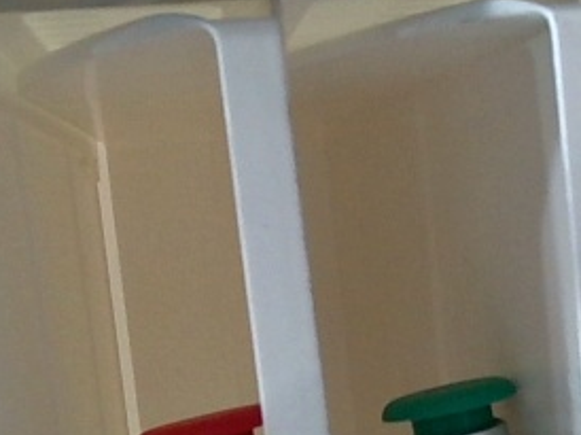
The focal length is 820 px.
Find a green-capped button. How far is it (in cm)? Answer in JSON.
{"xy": [452, 410], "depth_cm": 22.6}
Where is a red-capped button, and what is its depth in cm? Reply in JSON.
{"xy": [221, 433], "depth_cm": 18.5}
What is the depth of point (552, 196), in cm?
17.9
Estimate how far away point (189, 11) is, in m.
0.152
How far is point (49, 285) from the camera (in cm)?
24.7
